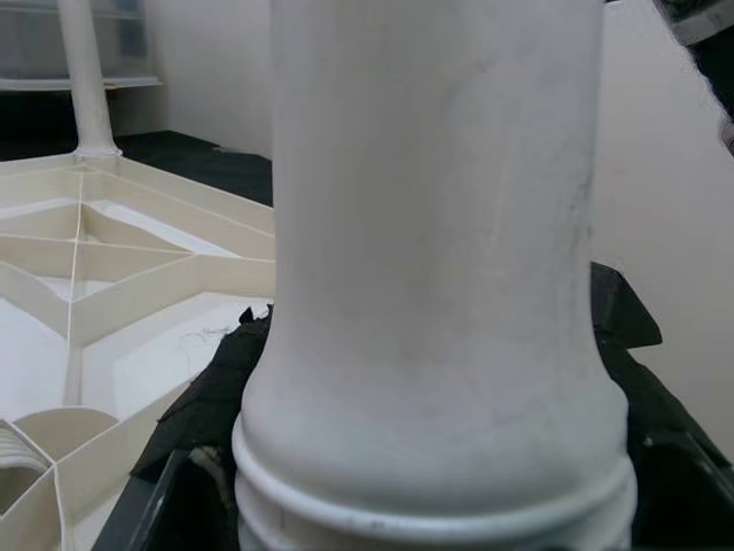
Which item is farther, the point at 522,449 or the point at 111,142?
the point at 111,142

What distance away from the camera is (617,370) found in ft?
0.235

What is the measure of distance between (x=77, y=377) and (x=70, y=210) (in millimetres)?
226

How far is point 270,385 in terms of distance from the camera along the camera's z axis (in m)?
0.061

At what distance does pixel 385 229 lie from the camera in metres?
0.055

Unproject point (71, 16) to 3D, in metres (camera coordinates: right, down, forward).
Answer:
(-0.335, -0.288, 0.520)

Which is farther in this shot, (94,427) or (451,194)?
(94,427)

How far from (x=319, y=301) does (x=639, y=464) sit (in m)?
0.048

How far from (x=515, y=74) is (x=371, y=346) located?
36 mm

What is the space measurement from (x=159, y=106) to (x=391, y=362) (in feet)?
3.002

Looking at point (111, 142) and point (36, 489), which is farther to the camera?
point (111, 142)

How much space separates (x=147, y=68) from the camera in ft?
2.649

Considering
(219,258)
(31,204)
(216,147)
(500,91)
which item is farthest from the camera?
(216,147)

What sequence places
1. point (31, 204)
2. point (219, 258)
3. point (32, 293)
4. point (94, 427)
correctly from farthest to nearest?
1. point (31, 204)
2. point (219, 258)
3. point (32, 293)
4. point (94, 427)

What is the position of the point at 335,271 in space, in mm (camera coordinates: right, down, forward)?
(-4, 0, 57)

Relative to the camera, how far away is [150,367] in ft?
0.967

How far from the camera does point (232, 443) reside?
6.0 cm

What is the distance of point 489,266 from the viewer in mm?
56

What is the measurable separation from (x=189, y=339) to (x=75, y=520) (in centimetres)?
15.5

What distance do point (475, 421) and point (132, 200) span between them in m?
0.527

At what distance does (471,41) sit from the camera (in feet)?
0.169

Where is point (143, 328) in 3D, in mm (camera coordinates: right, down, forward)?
(-160, 39, 328)

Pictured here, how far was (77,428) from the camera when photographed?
0.207m
